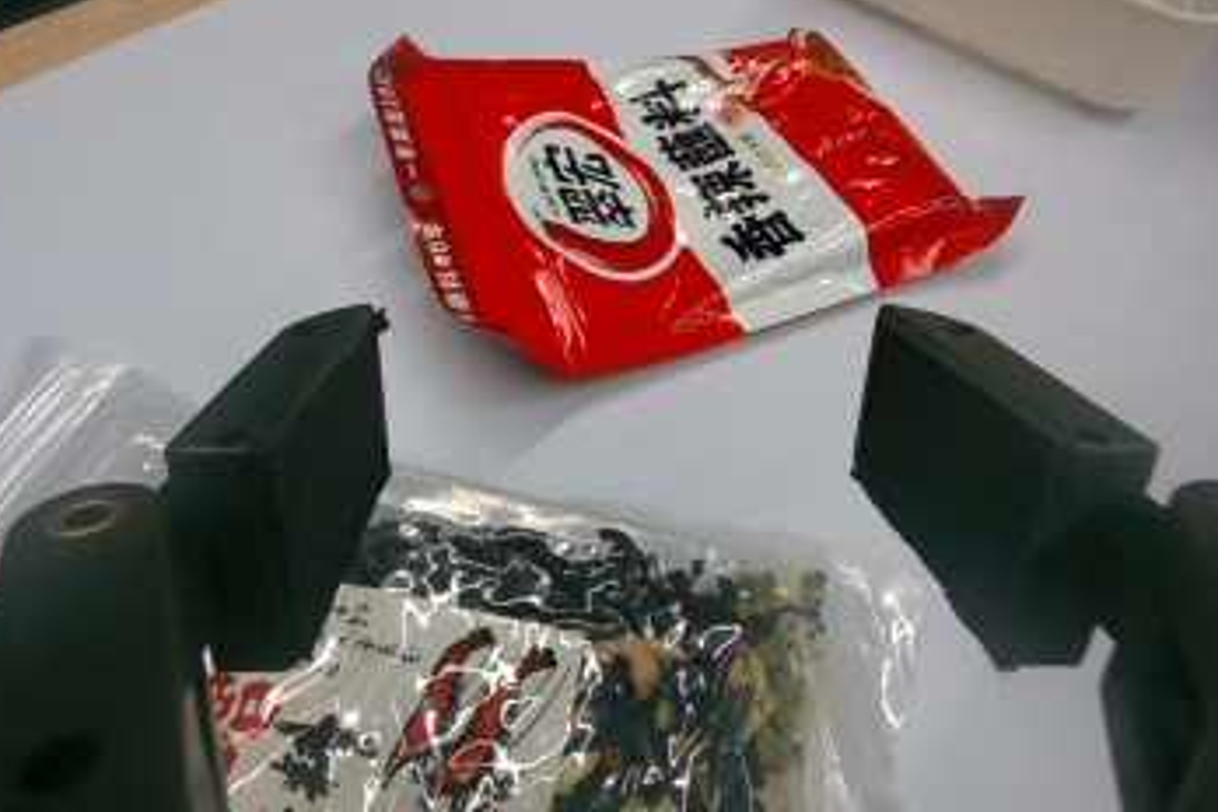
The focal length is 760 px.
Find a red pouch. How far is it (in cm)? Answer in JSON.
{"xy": [663, 201], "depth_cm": 29.4}
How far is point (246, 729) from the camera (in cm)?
16.8
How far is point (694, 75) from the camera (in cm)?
33.1
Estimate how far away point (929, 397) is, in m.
0.091
